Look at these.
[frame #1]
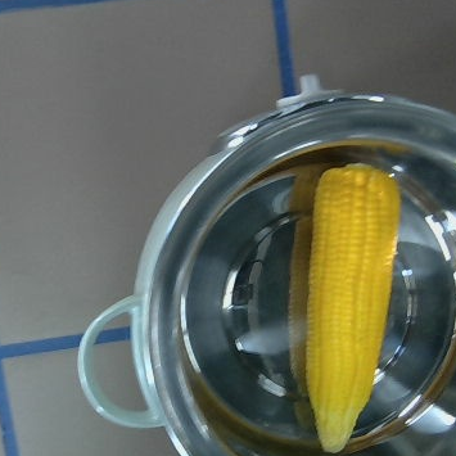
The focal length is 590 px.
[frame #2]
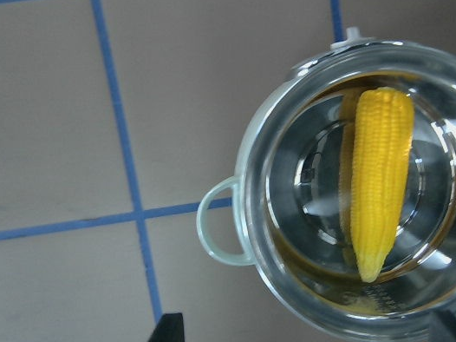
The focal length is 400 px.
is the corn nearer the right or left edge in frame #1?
right
